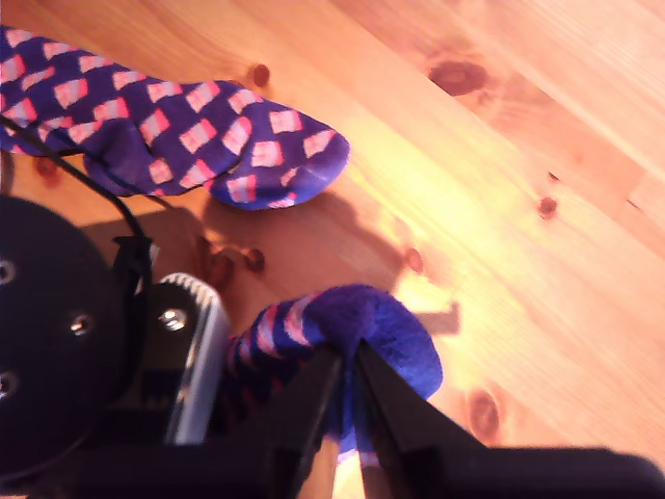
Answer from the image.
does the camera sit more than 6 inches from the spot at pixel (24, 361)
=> No
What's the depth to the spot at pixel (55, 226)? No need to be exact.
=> 0.12 metres
